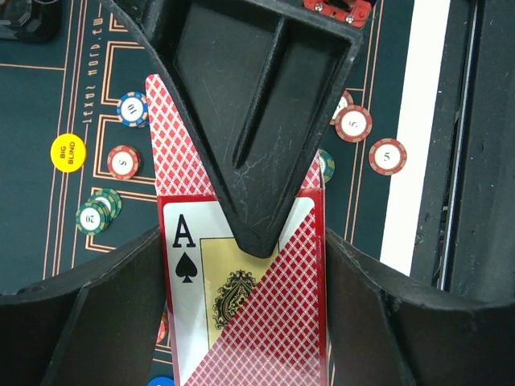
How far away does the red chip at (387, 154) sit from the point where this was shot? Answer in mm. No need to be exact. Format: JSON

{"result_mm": 339}

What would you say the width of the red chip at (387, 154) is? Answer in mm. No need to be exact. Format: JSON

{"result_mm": 39}

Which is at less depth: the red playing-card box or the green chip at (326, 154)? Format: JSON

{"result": "red playing-card box"}

